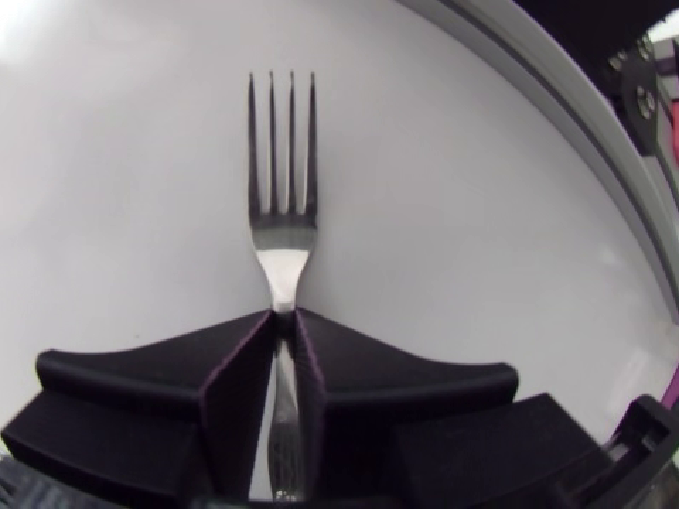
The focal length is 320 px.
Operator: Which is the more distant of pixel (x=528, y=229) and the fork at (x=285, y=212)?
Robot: Pixel (x=528, y=229) is further away.
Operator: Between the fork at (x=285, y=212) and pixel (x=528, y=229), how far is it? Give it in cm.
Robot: Roughly 10.8 cm in a straight line.
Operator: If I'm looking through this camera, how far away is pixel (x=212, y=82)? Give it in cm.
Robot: Depth: 9.6 cm.
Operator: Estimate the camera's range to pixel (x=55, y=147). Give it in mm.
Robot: Roughly 87 mm from the viewpoint.
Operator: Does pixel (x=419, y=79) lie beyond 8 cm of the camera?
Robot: Yes.
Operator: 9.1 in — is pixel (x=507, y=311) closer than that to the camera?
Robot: Yes.
